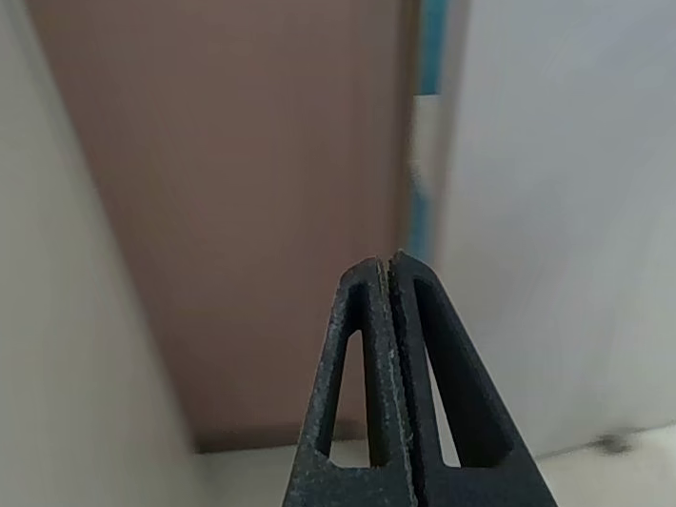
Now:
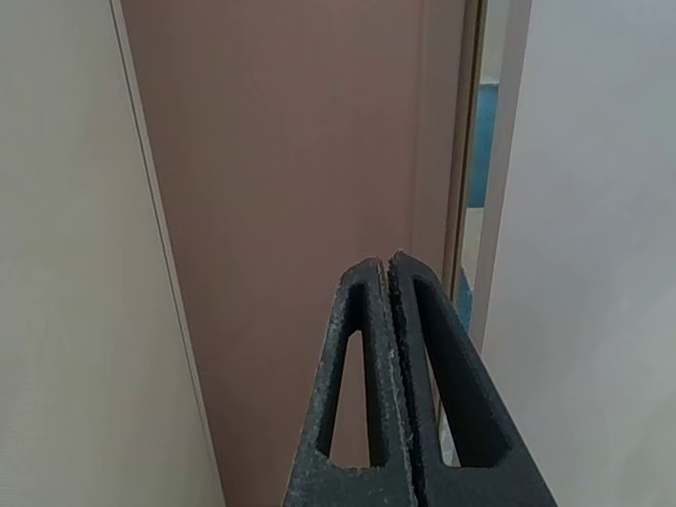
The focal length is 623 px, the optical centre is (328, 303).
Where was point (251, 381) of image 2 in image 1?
[202, 312]
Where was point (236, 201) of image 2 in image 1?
[163, 129]
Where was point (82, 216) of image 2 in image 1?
out of view
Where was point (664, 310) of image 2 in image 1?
[616, 223]
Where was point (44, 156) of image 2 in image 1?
out of view
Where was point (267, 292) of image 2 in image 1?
[207, 222]
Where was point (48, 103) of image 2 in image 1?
out of view
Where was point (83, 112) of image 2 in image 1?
out of view
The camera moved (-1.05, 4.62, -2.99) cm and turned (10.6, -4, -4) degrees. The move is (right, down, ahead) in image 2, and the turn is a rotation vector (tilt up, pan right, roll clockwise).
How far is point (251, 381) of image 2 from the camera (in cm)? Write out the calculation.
In image 1: (202, 312)
Lens distortion: small
Without the rotation = (202, 312) rotated by (-10.6, 4, 4) degrees = (241, 421)
Shift in y = 421 - 381 = 40 px
Pixels from centre = 421 - 303 = 118 px
Depth = (focal length * move down - pixels from centre * move ahead) / shift = (623 * 4.62 - 118 * (-2.99)) / 40 = (2878.26 - (-352.82)) / 40 = 3231.08 / 40 = 80.8 cm
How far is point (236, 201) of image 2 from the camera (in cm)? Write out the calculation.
In image 1: (163, 129)
Lens distortion: small
Without the rotation = (163, 129) rotated by (-10.6, 4, 4) degrees = (222, 241)
Shift in y = 241 - 201 = 40 px
Pixels from centre = 241 - 303 = -62 px
Depth = (focal length * move down - pixels from centre * move ahead) / shift = (623 * 4.62 - (-62) * (-2.99)) / 40 = (2878.26 - 185.38) / 40 = 2692.88 / 40 = 67.3 cm
